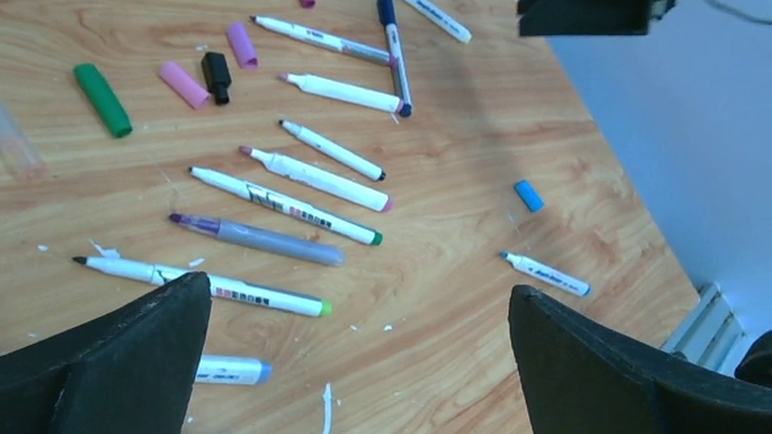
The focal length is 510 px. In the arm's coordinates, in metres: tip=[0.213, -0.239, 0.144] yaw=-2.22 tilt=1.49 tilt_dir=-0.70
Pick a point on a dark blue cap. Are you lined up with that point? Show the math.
Dark blue cap: at (386, 1)
Where the gripper would land if lowered straight down: (203, 397)
Offset right in the image ≈ 0.090 m
Offset up in the image ≈ 0.373 m
Image right, in the arm's axes = (cos(yaw), sin(yaw)) = (cos(-2.22), sin(-2.22)) = (-0.605, -0.797)
Image up, in the arm's axes = (-sin(yaw), cos(yaw)) = (0.797, -0.605)
Move = offset right × image right + offset up × image up = 0.090 × (-0.605, -0.797) + 0.373 × (0.797, -0.605) = (0.243, -0.297) m
New position = tip + move = (0.213, -0.239) + (0.243, -0.297) = (0.456, -0.536) m
Length of the move = √(0.243² + (-0.297)²) = 0.384 m
Lined up (within 0.02 m)? 0.384 ≥ 0.02, so no
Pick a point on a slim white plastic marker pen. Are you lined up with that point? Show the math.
Slim white plastic marker pen: at (523, 264)
Where the gripper would land if lowered straight down: (203, 397)
Offset right in the image ≈ 0.240 m
Offset up in the image ≈ 0.151 m
Image right, in the arm's axes = (cos(yaw), sin(yaw)) = (cos(-2.22), sin(-2.22)) = (-0.605, -0.797)
Image up, in the arm's axes = (-sin(yaw), cos(yaw)) = (0.797, -0.605)
Move = offset right × image right + offset up × image up = 0.240 × (-0.605, -0.797) + 0.151 × (0.797, -0.605) = (-0.025, -0.283) m
New position = tip + move = (0.213, -0.239) + (-0.025, -0.283) = (0.188, -0.522) m
Length of the move = √((-0.025)² + (-0.283)²) = 0.284 m
Lined up (within 0.02 m)? 0.284 ≥ 0.02, so no
